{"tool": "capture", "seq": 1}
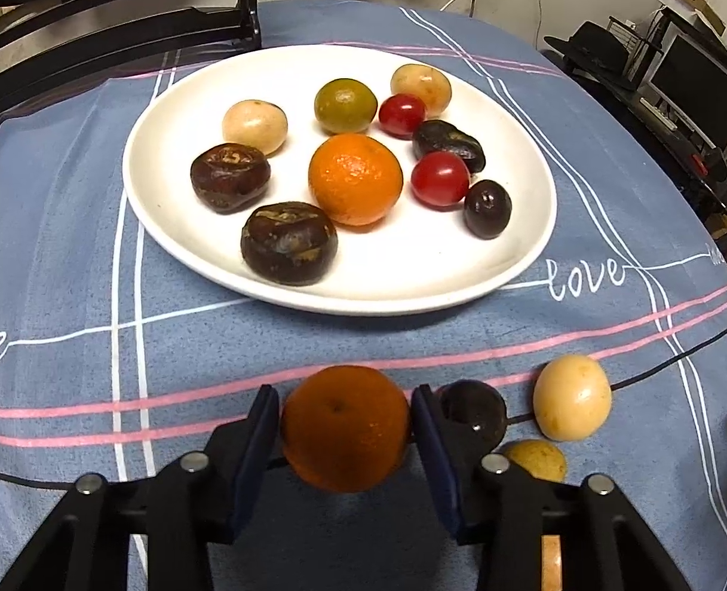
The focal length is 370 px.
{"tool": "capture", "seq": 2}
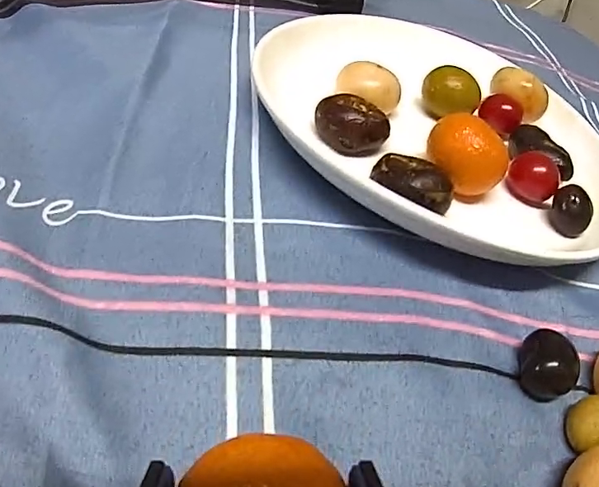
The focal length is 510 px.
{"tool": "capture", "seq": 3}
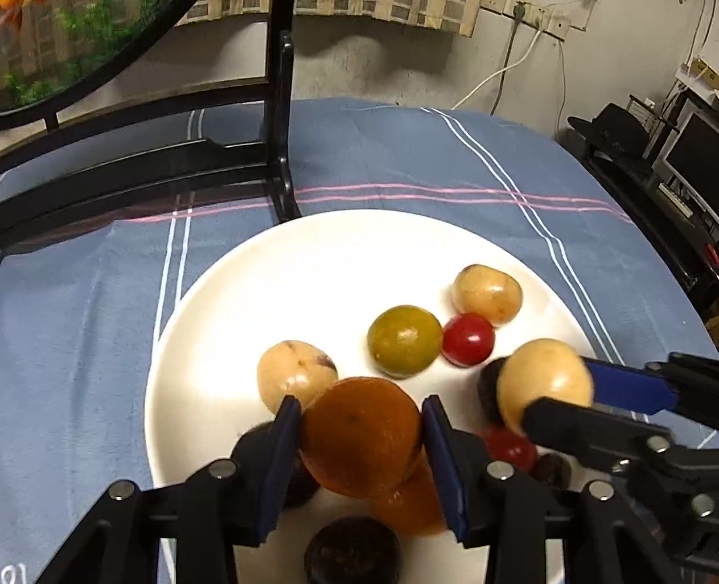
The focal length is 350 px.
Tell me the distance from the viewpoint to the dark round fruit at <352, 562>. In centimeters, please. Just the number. 10.8
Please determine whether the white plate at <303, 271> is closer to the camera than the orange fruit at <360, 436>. No
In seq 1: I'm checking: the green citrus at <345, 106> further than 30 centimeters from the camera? No
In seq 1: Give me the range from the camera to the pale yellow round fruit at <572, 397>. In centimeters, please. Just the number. 13.1
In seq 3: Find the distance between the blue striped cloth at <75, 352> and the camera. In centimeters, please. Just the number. 16.7
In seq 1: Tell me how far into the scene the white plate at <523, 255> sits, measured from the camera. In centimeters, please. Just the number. 15.9
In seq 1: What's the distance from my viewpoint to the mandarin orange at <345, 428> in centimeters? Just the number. 10.6
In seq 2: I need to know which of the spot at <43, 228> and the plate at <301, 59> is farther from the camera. plate at <301, 59>
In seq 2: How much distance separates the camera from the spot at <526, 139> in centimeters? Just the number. 30.5
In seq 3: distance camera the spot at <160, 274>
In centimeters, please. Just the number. 22.1
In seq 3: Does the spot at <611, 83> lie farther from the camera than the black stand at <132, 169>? Yes
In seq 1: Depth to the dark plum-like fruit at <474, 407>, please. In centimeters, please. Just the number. 13.1
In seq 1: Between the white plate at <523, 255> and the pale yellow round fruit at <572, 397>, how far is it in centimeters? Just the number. 6.8
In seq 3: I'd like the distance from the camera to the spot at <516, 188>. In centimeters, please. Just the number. 32.4
